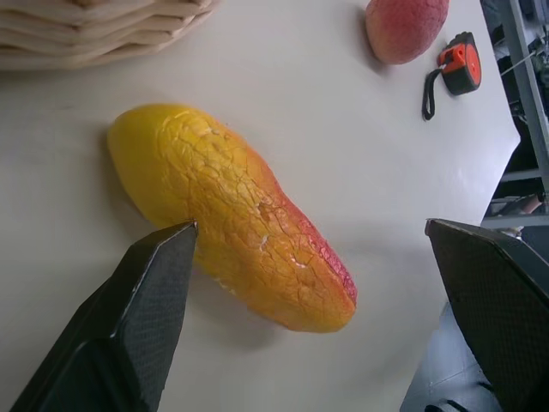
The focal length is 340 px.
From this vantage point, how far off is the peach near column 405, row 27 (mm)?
It's roughly 254 mm from the lens.
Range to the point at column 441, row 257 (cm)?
It's roughly 9.4 cm from the lens.
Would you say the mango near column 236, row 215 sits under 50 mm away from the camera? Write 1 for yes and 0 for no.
0
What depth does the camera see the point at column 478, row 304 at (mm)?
Roughly 75 mm from the viewpoint.
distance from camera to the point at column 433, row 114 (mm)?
I'd estimate 315 mm.
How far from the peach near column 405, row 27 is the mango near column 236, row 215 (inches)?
Best guess: 9.1 in.
